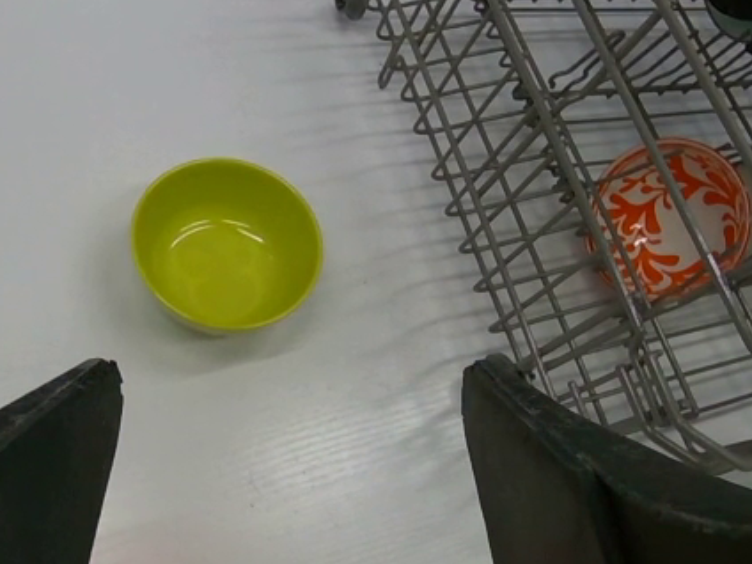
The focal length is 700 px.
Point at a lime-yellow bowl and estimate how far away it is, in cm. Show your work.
Location: (227, 240)
Edges: (133, 255), (320, 234)
Size in pixels = √((320 - 133)² + (255 - 234)²) = 188 px
Actual size ≈ 11.2 cm
Depth = focal length · actual size / size in pixels = 700 · 11.2 / 188 = 41.7 cm
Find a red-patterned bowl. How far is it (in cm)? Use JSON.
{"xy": [632, 194], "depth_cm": 52.0}
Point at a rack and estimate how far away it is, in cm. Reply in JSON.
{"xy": [554, 45], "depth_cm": 62.6}
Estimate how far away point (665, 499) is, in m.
0.073
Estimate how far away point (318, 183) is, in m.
0.501
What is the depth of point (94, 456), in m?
0.131
